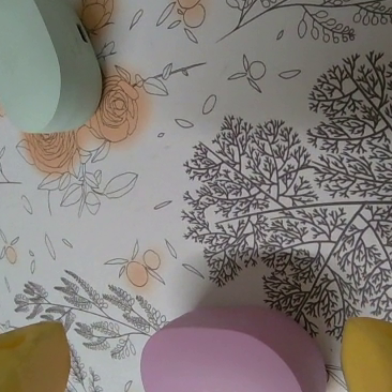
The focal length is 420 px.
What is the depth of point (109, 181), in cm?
17.2
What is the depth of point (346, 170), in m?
0.119
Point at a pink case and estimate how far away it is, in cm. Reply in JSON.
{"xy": [235, 374], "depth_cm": 11.7}
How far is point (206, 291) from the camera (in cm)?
15.2
